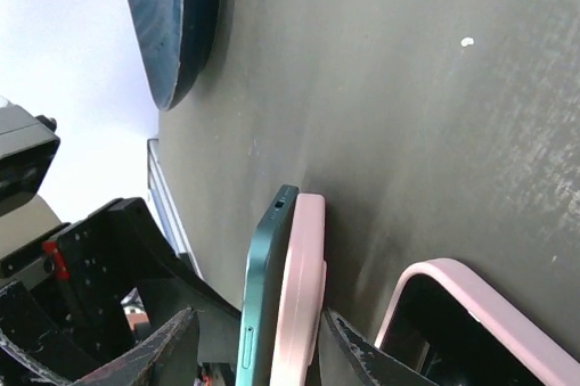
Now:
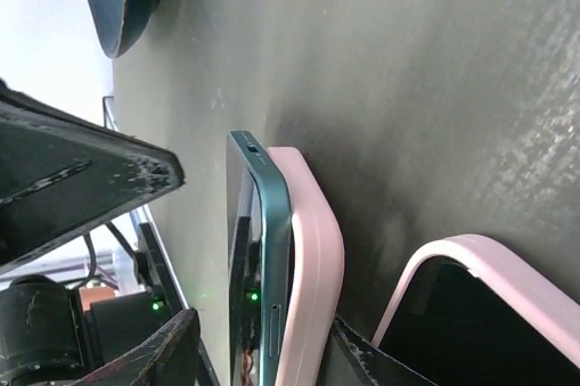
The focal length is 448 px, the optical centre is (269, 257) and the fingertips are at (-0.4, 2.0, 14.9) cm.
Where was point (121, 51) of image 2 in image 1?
[172, 106]
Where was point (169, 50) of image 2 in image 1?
[212, 106]
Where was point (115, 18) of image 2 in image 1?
[168, 79]
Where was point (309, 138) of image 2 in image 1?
[328, 183]
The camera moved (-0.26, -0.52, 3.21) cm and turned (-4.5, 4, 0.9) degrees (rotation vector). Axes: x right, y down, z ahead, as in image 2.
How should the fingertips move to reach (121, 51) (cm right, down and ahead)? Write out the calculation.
Match in image 1: (172, 106)
Lens distortion: small, but there's too little parallax to triangulate reliably
Depth by eye: about 27.5 cm
Right of the camera: about -9.2 cm
Down from the camera: about -12.8 cm
From the fingertips = (right, down, depth) - fingertips = (-9.2, -12.8, 27.5) - (-0.4, 2.0, 14.9) = (-8.8, -14.8, 12.6) cm
Would the fingertips close on that exact spot? no
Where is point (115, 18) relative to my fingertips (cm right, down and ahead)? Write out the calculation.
Match in image 1: (168, 79)
Lens distortion: small
Without the rotation = (168, 79) rotated by (4.5, -4, -0.9) degrees = (127, 35)
Disparity in y = 35 - 18 = 17 px
Pixels from centre = 35 - 257 = -222 px
Depth = (focal length * move down - pixels from centre * move ahead) / disparity = (448 * (-0.52) - (-222) * 3.21) / 17 = (-232.96 - (-712.62)) / 17 = 479.66 / 17 = 28.2 cm
Right of the camera: about -9.8 cm
Down from the camera: about -15.3 cm
From the fingertips = (right, down, depth) - fingertips = (-9.8, -15.3, 28.2) - (-0.4, 2.0, 14.9) = (-9.4, -17.3, 13.3) cm
Would the fingertips close on that exact spot? no
